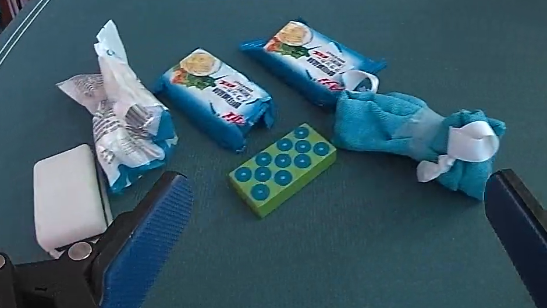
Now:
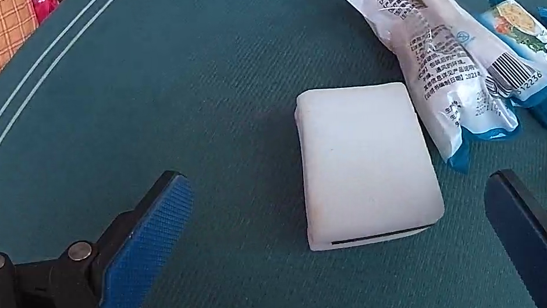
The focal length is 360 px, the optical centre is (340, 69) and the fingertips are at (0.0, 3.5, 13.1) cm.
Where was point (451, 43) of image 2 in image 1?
[107, 109]
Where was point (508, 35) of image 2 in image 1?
[181, 83]
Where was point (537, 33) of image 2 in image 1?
[212, 72]
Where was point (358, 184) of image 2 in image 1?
[56, 209]
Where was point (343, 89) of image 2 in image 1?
[55, 155]
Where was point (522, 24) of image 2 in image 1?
[200, 68]
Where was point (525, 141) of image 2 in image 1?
[205, 163]
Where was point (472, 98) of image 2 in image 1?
[118, 143]
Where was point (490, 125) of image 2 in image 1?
[145, 159]
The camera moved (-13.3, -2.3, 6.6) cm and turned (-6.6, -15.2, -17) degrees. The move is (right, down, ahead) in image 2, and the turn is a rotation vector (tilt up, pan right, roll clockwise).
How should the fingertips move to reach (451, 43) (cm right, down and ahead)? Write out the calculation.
In image 1: (107, 109)
Lens distortion: too large to triangulate
Estimated depth ≈ 14.8 cm
Right of the camera = (x − centre x) × depth ÷ focal length = (451 − 340) × 14.8 ÷ 360 = 4.6 cm
Down from the camera = (y − centre y) × depth ÷ focal length = (43 − 69) × 14.8 ÷ 360 = -1.1 cm
Offset = (right, down, depth) − fingertips = (4.6, -1.1, 14.8) − (0.0, 3.5, 13.1) = (4.6, -4.6, 1.7) cm
Between the fingers? no
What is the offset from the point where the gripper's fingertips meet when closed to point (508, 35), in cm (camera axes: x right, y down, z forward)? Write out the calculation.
In image 1: (181, 83)
Lens distortion: too large to triangulate
Estimated depth ≈ 18.2 cm
Right of the camera ≈ 9.3 cm
Down from the camera ≈ -1.9 cm
Offset = (right, down, depth) − fingertips = (9.3, -1.9, 18.2) − (0.0, 3.5, 13.1) = (9.3, -5.4, 5.1) cm
Between the fingers? no
